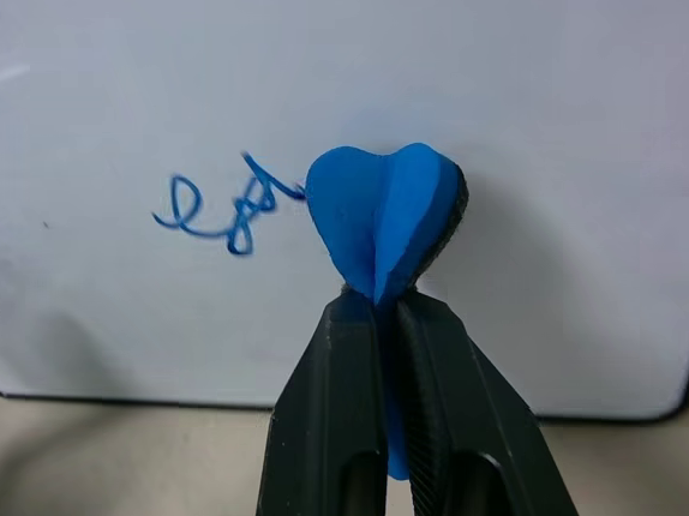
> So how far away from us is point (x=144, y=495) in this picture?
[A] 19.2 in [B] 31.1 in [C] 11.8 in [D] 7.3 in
[D] 7.3 in
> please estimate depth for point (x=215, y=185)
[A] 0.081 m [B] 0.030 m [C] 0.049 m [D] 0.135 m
[D] 0.135 m
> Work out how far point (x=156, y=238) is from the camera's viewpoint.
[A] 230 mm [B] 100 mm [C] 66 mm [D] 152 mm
[D] 152 mm
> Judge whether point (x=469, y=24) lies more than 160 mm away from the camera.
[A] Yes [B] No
[B] No
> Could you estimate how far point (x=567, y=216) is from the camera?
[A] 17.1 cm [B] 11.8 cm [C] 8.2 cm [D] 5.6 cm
[B] 11.8 cm
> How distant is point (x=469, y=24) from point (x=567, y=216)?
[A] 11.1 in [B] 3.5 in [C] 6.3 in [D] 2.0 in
[D] 2.0 in
